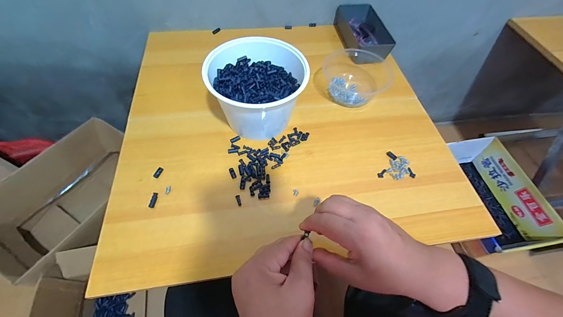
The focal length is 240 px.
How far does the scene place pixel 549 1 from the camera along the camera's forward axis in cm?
70.1

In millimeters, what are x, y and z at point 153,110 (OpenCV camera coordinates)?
(-248, -93, 474)

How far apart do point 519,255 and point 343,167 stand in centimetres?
90.6

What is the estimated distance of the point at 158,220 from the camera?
36.9cm

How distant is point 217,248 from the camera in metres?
0.35

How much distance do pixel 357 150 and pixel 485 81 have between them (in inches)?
44.25

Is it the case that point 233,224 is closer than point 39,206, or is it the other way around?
point 233,224

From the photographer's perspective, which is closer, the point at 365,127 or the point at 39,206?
the point at 365,127

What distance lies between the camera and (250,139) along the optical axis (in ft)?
1.48

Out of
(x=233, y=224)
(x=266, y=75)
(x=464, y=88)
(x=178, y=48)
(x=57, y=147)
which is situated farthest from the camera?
(x=464, y=88)

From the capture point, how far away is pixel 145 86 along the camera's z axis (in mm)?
505

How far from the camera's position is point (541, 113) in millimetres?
1078

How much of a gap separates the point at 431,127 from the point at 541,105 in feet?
3.37

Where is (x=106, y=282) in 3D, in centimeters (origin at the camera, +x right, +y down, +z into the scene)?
(-22.7, 16.1, 31.6)

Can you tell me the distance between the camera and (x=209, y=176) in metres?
0.41

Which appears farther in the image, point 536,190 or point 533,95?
point 533,95

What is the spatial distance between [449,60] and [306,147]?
2.429 ft

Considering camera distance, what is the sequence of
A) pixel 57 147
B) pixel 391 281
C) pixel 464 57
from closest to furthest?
pixel 391 281 < pixel 57 147 < pixel 464 57

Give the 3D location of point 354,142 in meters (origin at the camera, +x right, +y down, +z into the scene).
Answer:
(0.138, -0.031, 0.463)

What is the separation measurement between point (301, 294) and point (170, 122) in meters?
0.39

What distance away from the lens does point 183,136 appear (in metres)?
0.45

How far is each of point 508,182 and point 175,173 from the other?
109.0 centimetres

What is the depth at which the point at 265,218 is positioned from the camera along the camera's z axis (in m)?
0.37
